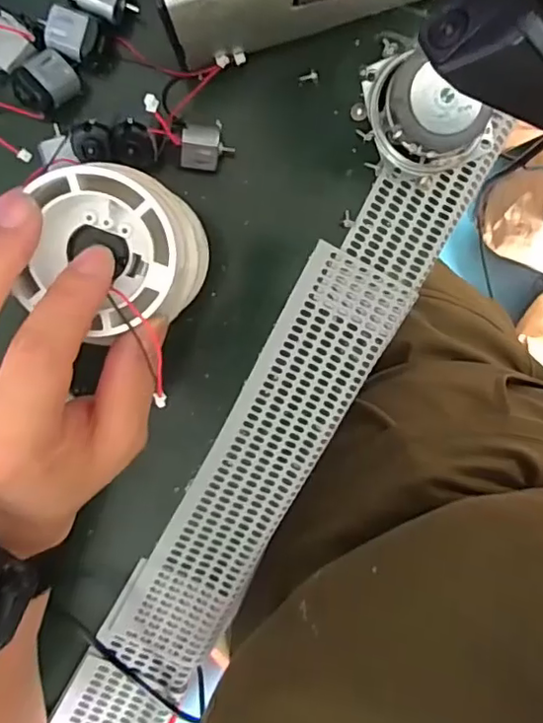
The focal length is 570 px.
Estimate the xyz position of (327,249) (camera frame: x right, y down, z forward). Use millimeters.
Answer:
(28, -55, 272)

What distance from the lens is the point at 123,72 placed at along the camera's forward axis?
26.9cm

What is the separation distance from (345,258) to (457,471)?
157 millimetres

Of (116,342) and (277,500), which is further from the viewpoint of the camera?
(277,500)

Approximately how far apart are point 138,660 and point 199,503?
0.09 meters

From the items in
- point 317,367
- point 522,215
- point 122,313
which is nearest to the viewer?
point 122,313

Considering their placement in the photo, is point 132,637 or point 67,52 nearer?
point 67,52

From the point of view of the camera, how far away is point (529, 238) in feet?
2.83

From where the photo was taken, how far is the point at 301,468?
292mm

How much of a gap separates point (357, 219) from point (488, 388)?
0.18 meters

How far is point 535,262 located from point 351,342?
2.405 feet

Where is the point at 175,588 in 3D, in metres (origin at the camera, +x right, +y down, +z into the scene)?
(-0.048, 0.117, 0.303)

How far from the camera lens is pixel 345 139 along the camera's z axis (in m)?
0.26

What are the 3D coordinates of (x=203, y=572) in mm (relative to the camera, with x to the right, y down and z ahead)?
(-34, 109, 302)

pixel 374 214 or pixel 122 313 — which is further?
pixel 374 214

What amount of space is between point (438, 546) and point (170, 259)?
16.1 centimetres

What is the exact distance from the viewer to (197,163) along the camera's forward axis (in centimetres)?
25.1

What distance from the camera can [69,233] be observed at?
19.5 centimetres

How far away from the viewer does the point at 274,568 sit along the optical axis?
364mm

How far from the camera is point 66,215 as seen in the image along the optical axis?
191 millimetres

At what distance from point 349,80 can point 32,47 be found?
0.449ft

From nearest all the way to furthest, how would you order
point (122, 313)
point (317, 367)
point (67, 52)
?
point (122, 313), point (67, 52), point (317, 367)

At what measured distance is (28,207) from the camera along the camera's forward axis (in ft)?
0.58
